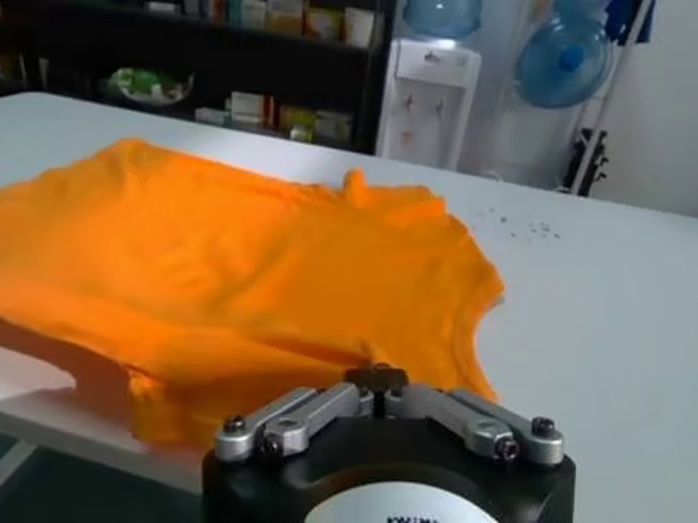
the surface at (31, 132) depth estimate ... 69.4 cm
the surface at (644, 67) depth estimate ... 170.9 cm
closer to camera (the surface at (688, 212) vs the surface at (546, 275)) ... The surface at (546, 275)
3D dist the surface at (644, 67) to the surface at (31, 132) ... 192.3 cm
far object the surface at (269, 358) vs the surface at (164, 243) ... The surface at (164, 243)
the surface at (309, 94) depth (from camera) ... 198.4 cm
